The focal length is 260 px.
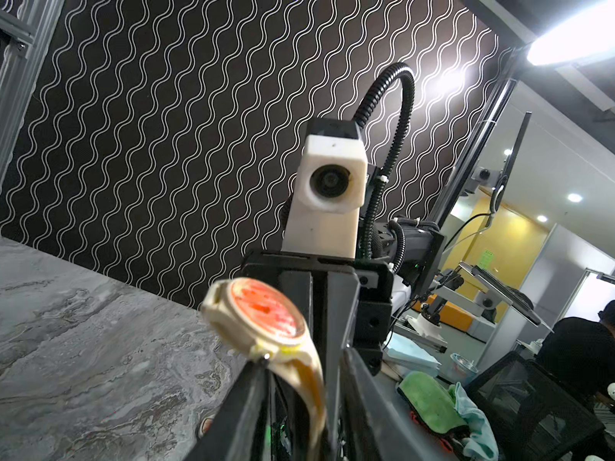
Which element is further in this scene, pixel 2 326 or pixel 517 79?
pixel 517 79

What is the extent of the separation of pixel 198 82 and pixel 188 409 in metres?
0.627

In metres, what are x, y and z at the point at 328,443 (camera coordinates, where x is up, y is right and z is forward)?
(-0.068, 0.007, 0.091)

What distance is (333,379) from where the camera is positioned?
11.0 centimetres

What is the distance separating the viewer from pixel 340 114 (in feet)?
2.127

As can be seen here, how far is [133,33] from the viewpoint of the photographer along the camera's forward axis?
0.562 metres

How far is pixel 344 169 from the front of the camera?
131mm

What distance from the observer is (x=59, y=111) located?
58.0 cm

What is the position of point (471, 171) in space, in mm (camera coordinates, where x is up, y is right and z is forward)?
(155, 454, 709)

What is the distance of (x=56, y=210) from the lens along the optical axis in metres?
0.625

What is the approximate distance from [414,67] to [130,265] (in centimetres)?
87.7

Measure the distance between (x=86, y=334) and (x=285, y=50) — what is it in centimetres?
68.2

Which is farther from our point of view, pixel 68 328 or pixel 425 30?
pixel 425 30

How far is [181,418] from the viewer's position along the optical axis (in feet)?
1.358

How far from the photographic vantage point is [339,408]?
0.104 metres

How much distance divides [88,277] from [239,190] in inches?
15.05

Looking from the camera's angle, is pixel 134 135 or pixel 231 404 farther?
pixel 134 135

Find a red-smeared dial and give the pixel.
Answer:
(263, 314)
